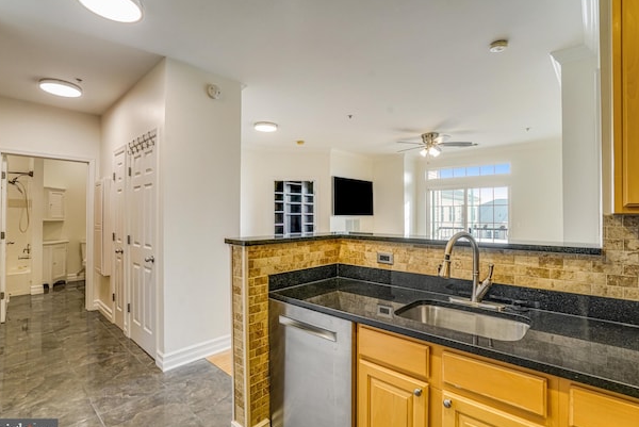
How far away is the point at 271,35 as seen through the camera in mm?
2476

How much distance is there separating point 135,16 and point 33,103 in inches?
116

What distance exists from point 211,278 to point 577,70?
3.68 metres

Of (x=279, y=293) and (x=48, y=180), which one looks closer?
(x=279, y=293)

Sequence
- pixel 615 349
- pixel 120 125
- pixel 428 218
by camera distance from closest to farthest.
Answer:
pixel 615 349 < pixel 120 125 < pixel 428 218

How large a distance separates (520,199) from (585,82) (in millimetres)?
4452

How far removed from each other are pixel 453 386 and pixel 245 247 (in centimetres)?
115

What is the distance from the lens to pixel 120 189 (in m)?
3.66

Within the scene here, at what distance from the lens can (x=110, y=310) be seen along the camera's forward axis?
13.2ft

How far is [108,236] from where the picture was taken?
3.93 metres

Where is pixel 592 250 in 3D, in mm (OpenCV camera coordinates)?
(1151, 158, 1322)

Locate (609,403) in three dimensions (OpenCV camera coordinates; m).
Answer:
(0.83, 0.54, 0.89)

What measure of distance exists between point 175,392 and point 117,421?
40cm

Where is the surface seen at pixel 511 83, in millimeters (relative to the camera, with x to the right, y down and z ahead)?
(2071, -1396, 3406)

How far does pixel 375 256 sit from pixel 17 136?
14.9ft

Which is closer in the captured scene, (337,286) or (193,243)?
(337,286)

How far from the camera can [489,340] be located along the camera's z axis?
1.15m

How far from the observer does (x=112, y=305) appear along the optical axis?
3.91 m

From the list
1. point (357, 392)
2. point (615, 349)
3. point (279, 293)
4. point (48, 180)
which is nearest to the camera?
point (615, 349)

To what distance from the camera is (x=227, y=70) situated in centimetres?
305

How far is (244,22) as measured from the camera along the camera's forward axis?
231 centimetres

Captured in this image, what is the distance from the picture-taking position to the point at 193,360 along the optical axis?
2.90 meters

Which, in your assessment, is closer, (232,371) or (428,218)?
(232,371)
